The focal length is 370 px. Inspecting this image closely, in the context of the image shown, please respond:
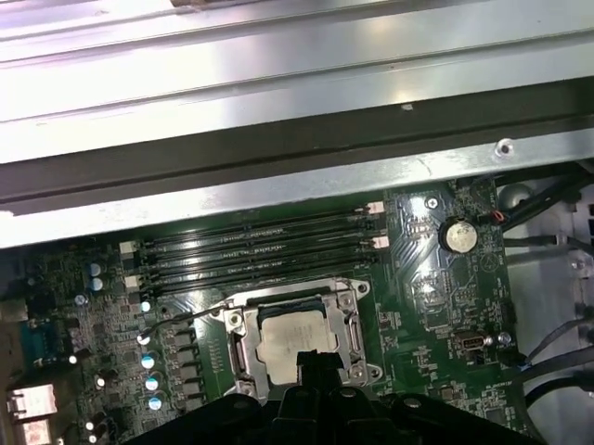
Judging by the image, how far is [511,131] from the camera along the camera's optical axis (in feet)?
0.284

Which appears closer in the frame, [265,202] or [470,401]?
[265,202]

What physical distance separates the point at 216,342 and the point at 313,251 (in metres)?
0.086

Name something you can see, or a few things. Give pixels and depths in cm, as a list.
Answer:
- coin battery (457, 235): 23.4 cm

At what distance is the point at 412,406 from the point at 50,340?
229 millimetres

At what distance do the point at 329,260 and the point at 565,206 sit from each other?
177 millimetres

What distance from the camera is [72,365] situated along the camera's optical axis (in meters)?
0.230

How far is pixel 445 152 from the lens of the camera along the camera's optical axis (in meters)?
0.086

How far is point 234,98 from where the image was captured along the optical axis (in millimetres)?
260

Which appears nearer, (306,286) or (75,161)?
(75,161)

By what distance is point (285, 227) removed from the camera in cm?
23.5

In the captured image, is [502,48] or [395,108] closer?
[395,108]

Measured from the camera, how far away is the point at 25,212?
0.083m

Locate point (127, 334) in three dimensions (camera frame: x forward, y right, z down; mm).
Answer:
(236, -110, 69)

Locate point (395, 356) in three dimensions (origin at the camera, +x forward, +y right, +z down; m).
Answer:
(0.241, 0.065, 0.085)

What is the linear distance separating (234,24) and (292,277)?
18.2cm

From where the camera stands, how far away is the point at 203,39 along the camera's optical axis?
0.843 ft

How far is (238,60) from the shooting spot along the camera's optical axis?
0.847ft
